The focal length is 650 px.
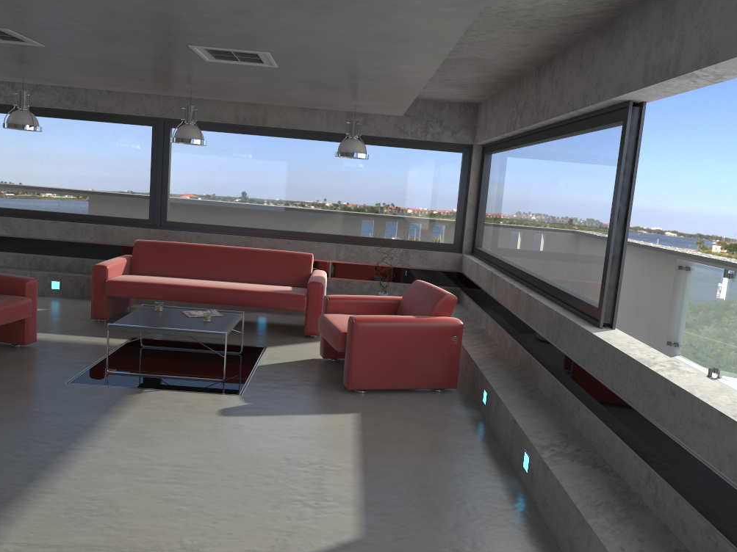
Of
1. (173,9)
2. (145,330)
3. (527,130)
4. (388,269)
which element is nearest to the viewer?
(173,9)

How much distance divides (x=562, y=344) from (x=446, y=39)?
2319 millimetres

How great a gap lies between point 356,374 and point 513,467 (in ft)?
5.49

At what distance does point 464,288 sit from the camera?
344 inches

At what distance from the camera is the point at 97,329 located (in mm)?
7091

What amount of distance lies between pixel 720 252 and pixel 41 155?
1669 centimetres

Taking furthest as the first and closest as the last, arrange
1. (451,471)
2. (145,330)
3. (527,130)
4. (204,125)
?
(204,125) > (527,130) > (145,330) > (451,471)

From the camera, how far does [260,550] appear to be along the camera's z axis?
3140 mm

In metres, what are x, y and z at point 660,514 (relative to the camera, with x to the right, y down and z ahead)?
(1.42, 1.16, 3.15)

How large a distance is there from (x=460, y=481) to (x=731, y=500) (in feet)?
5.75

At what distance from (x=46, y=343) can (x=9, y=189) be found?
354 centimetres

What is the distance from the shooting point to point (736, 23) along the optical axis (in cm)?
284

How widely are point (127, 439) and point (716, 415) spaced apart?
3.46 m

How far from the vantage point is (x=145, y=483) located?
146 inches

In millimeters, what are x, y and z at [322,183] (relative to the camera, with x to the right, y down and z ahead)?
(-628, -1270, 8975)

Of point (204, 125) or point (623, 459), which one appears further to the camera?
point (204, 125)

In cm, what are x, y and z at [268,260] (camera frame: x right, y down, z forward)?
(-125, -19, 812)

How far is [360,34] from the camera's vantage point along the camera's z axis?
3.75m

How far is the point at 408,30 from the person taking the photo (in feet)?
11.7

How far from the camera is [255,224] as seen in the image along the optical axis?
355 inches

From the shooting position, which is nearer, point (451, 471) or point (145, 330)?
point (451, 471)

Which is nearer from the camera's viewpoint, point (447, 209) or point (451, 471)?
point (451, 471)

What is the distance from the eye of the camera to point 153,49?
478cm
